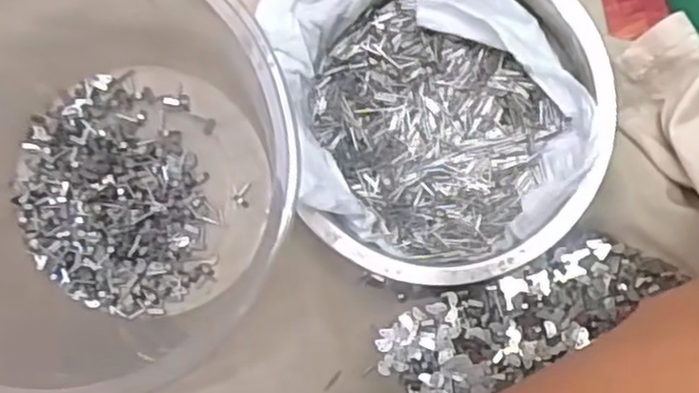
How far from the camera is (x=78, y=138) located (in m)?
0.300

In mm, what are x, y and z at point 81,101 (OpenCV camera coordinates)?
(-100, -34, 302)

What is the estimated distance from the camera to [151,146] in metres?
0.301

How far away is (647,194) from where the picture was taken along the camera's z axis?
0.266m

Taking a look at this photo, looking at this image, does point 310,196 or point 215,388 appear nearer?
point 310,196

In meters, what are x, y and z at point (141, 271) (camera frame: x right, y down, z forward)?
(-0.079, 0.030, 0.296)

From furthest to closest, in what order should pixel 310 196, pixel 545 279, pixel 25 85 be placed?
pixel 25 85
pixel 545 279
pixel 310 196

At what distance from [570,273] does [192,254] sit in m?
0.147

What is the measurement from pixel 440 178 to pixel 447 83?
37 millimetres

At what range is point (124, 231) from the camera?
297 mm

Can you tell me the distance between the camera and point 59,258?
29.6 centimetres

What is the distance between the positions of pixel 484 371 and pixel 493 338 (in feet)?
0.043

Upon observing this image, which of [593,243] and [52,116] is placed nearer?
[593,243]

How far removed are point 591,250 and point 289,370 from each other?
0.124 m

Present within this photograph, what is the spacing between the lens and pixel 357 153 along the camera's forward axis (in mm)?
289

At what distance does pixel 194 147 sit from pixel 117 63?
0.042m

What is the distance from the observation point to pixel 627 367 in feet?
0.578

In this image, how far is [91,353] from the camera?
285 mm

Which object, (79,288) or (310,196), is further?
(79,288)

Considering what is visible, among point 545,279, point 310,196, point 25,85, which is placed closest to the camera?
point 310,196

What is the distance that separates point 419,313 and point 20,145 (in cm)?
16.4

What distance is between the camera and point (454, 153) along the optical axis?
11.37 inches

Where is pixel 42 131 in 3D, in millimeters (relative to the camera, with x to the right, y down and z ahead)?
(-115, -23, 302)
